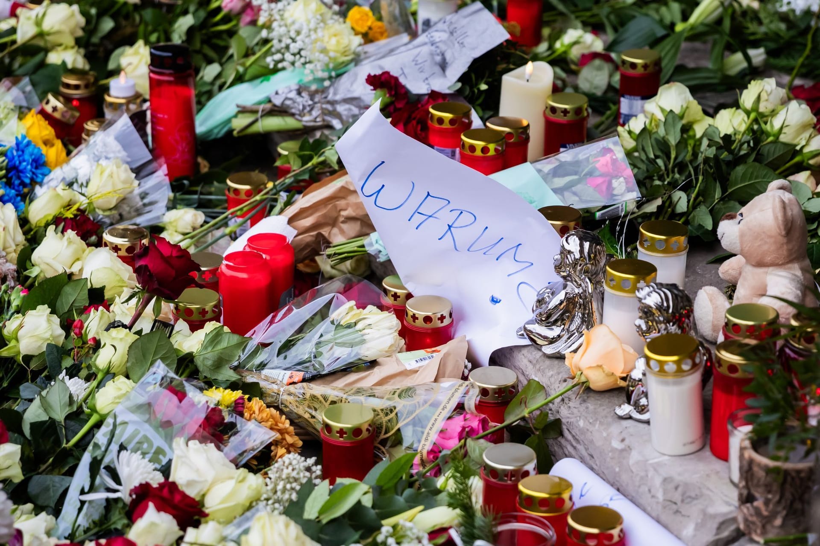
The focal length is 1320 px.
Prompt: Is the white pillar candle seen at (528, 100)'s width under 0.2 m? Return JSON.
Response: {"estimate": true}

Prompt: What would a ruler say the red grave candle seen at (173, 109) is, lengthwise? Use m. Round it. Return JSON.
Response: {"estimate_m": 0.2}

